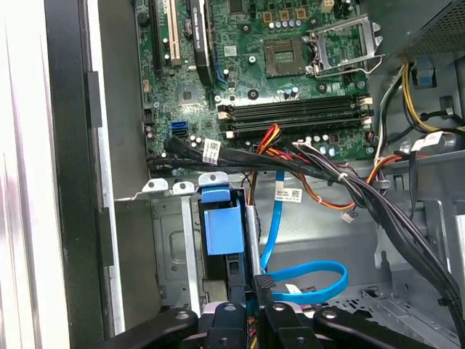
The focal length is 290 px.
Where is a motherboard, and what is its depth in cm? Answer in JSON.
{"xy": [231, 68], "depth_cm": 31.4}
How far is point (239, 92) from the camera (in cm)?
31.3
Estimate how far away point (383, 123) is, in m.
0.309
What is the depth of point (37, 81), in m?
0.333
